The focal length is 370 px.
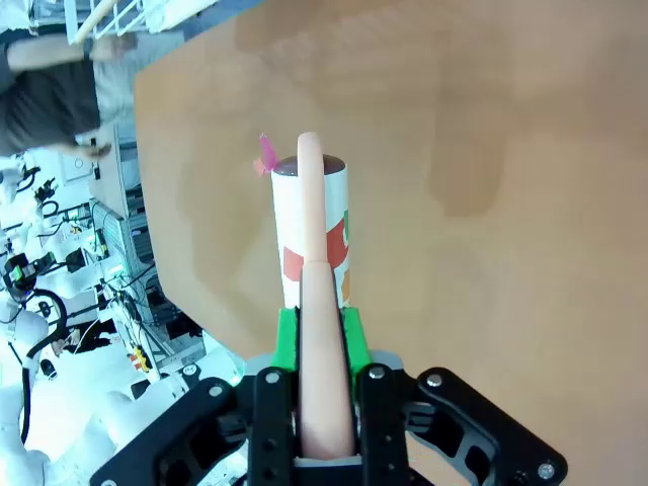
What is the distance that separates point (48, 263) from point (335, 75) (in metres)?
0.760

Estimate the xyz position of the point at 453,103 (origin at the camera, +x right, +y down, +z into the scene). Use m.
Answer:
(0.106, -0.121, 0.275)

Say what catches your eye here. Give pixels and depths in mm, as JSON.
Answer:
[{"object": "roller", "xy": [314, 232], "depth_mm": 187}]

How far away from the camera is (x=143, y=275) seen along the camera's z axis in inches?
70.69

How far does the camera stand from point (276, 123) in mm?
443

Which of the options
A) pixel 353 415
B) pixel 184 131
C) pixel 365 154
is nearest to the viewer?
pixel 353 415

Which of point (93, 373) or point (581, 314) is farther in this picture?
point (93, 373)

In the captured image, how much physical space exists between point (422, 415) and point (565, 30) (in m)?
0.267

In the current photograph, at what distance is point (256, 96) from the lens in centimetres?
45.8

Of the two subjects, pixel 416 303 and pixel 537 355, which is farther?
pixel 416 303

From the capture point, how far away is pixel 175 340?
6.589ft

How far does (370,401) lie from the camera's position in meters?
0.107

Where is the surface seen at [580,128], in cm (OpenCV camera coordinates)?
(18.2, -8.7, 20.7)

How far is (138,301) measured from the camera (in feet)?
5.837

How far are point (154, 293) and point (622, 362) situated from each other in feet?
6.648

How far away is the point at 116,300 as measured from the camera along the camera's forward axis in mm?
2095

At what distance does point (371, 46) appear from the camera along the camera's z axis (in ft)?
1.030

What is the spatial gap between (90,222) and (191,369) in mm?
2017
